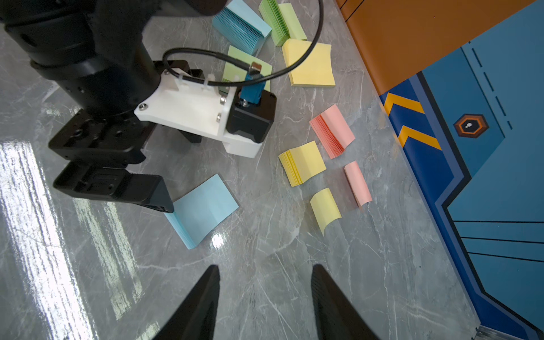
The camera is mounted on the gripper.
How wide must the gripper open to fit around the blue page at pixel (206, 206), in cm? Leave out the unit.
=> 5.2
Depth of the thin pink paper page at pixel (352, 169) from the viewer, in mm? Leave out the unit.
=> 359
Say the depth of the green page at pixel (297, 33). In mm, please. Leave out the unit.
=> 372
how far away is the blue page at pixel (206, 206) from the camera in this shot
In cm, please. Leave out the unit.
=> 24.3
